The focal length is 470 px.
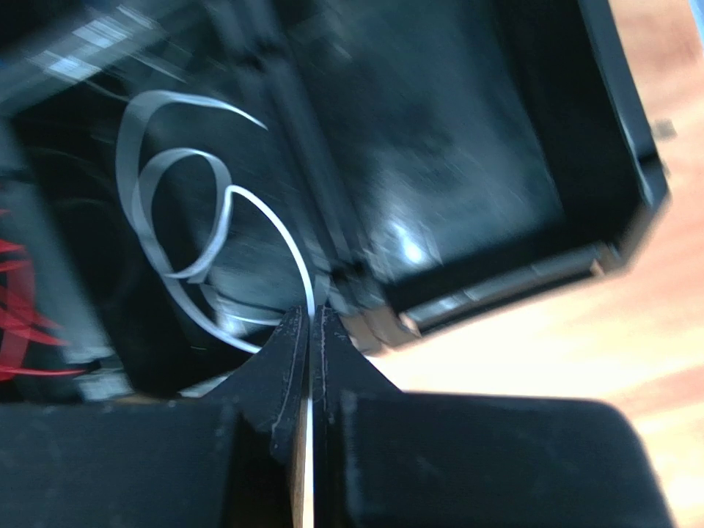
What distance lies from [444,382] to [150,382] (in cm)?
16.4

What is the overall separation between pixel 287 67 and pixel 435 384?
0.636 ft

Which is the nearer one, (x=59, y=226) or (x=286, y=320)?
(x=286, y=320)

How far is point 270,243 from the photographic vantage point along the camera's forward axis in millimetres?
269

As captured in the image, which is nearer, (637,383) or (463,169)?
(463,169)

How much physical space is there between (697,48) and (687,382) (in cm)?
17.5

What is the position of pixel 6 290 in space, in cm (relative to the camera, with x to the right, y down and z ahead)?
(-21.1, 1.6, 26.8)

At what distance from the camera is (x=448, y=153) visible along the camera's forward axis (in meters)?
0.256

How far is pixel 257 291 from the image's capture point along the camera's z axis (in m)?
0.275

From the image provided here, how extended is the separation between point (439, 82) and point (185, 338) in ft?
0.672

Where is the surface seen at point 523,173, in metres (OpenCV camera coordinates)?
(0.090, -0.048, 0.257)

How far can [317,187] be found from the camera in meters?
0.185

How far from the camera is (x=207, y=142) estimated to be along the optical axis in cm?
25.9

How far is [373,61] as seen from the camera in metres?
0.248

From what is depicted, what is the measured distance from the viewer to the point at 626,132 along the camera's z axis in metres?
0.179

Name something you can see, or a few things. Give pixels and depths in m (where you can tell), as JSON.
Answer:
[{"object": "white cable", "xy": [297, 257]}, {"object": "bin", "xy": [529, 144], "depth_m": 0.254}]

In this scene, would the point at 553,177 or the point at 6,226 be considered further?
the point at 553,177

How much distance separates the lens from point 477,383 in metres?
0.282
